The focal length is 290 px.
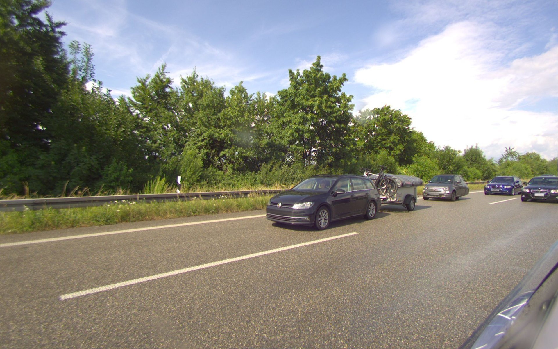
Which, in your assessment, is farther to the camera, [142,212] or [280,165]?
[280,165]

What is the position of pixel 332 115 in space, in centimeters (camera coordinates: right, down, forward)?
(373, -356, 1897)

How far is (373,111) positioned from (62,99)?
106 ft

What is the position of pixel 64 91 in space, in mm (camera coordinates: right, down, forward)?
(-8511, -3098, 11665)

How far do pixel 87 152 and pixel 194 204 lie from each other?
15.6 feet

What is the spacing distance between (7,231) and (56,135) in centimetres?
538

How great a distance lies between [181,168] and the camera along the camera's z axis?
13851 millimetres

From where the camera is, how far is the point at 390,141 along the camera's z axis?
33707 mm

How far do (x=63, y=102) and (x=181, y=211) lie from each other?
654cm

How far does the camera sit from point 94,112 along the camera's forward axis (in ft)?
38.6

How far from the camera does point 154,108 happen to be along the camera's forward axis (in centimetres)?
2072

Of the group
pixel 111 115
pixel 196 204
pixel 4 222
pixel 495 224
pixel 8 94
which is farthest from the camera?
pixel 8 94

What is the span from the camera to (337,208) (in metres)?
7.97

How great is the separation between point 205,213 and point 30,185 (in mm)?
5765

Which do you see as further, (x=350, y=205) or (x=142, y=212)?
(x=142, y=212)

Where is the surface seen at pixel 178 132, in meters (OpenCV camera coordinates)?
(-6.55, -2.53, 19.41)

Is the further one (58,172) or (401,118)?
(401,118)

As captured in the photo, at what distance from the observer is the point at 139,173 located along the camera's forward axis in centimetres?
1388

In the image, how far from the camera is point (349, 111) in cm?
2057

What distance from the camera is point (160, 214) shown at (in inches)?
370

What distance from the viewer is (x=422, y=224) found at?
8.28 m

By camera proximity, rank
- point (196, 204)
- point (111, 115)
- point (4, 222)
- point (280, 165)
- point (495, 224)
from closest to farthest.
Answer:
1. point (4, 222)
2. point (495, 224)
3. point (196, 204)
4. point (111, 115)
5. point (280, 165)

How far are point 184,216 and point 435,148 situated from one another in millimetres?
40862
